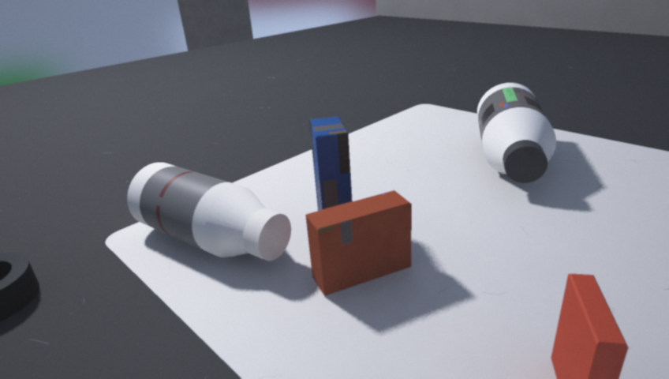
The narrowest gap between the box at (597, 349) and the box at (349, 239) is 9.3 cm.
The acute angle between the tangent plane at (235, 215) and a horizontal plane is 41 deg.
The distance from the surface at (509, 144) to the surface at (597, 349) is 21.6 cm.
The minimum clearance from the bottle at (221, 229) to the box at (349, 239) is 2.4 cm.
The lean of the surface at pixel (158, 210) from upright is 18 deg.
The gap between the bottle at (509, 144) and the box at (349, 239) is 11.0 cm.
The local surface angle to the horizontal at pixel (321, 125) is 0 deg.
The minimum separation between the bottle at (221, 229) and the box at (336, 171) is 2.4 cm.
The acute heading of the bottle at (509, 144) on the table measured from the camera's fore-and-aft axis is 14 deg.
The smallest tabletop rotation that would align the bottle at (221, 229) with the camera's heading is 53 deg.
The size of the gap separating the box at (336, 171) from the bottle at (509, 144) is 12.1 cm.
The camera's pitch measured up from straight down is 63 deg.
